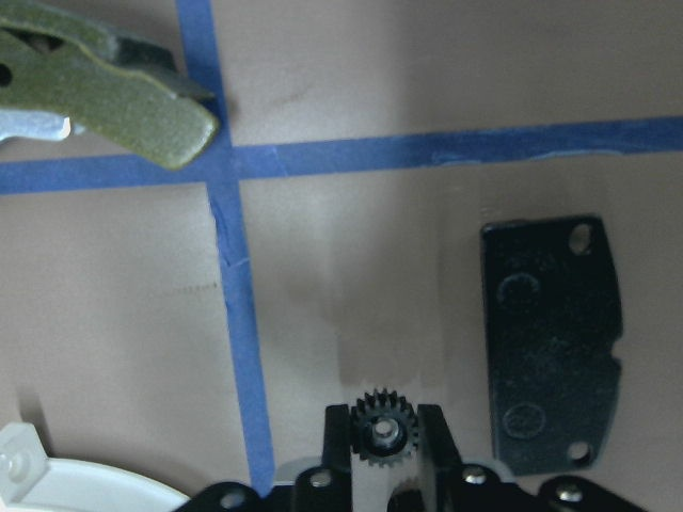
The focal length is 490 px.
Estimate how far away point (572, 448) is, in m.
0.167
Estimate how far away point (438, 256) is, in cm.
15.8
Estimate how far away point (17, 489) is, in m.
0.169
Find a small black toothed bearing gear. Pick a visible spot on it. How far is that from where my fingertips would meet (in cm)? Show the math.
Where the fingertips would meet: pixel (382, 435), depth: about 16.0 cm
Small black toothed bearing gear: pixel (385, 434), depth: about 15.1 cm
Forward = object depth - fingertip depth = 15.1 - 16.0 = -0.9 cm
Right of the fingertips: about 0.0 cm
Down from the fingertips: about -0.3 cm
Total distance = sqrt(forward^2 + right^2 + down^2) = sqrt((-0.9)^2 + 0.0^2 + (-0.3)^2) = 0.9 cm
